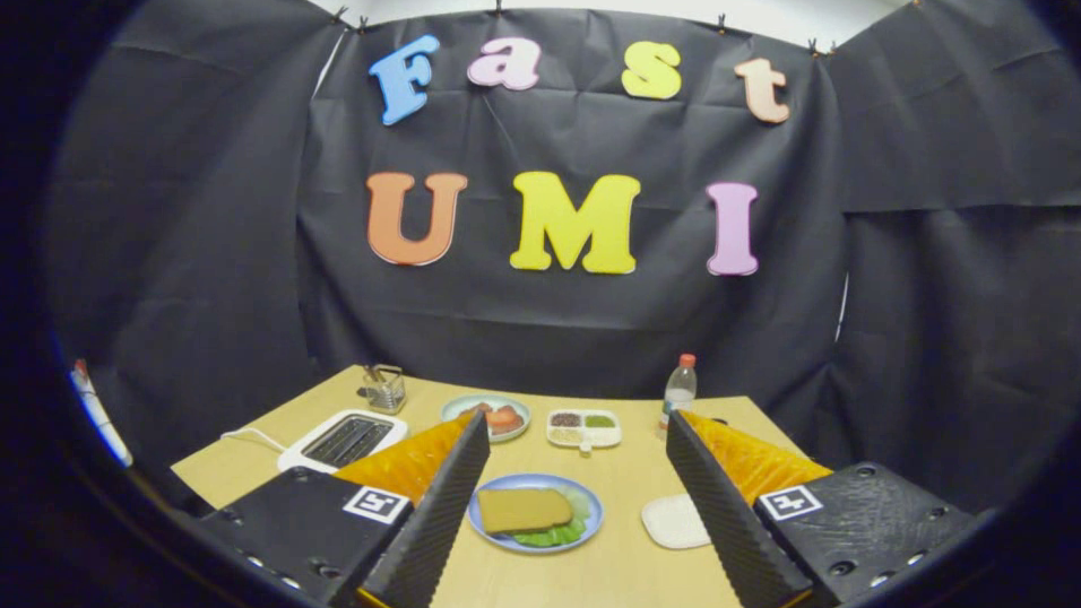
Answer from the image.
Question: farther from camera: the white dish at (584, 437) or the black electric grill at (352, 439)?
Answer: The white dish, by depth.

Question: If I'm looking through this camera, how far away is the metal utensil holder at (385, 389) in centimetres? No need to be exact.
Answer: It's roughly 64 cm from the lens.

